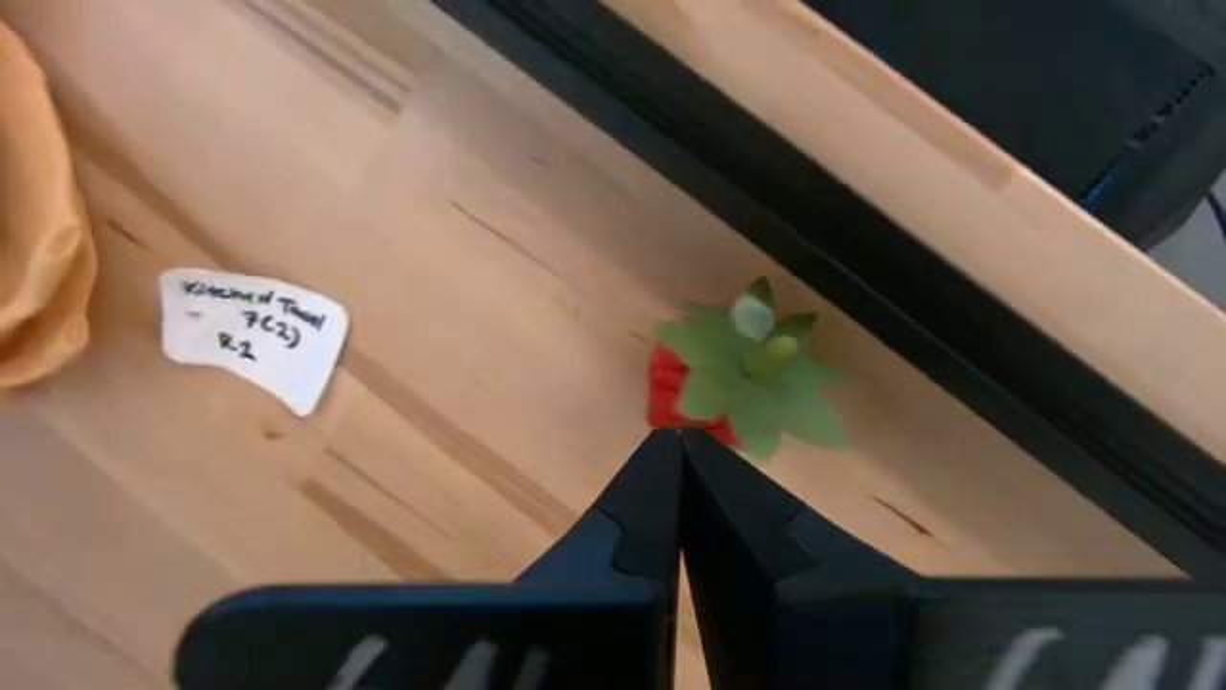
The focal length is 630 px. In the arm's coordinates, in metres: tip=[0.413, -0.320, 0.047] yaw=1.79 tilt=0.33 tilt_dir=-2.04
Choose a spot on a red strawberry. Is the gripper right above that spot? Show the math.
Red strawberry: pixel (738, 374)
Spot straight below the gripper: (714, 399)
Offset right in the picture ≈ 0.005 m
Offset up in the picture ≈ 0.006 m
Picture right, in the arm's axes = (cos(yaw), sin(yaw)) = (cos(1.79), sin(1.79)) = (-0.217, 0.976)
Picture up, in the arm's axes = (-sin(yaw), cos(yaw)) = (-0.976, -0.217)
Move = offset right * picture right + offset up * picture up = 0.005 * (-0.217, 0.976) + 0.006 * (-0.976, -0.217) = (-0.007, 0.004) m
New position = tip + move = (0.413, -0.320) + (-0.007, 0.004) = (0.406, -0.316) m
Length of the move = sqrt((-0.007)^2 + 0.004^2) = 0.008 m
Lined up (within 0.02 m)? 0.008 < 0.02, so yes
